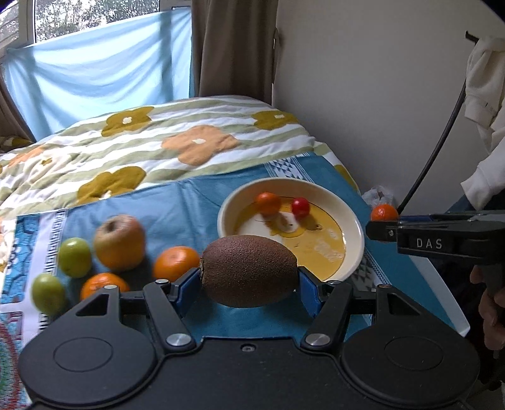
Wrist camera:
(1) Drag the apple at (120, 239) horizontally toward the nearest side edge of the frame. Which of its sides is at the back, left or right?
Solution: Right
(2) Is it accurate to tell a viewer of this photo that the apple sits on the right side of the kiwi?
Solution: No
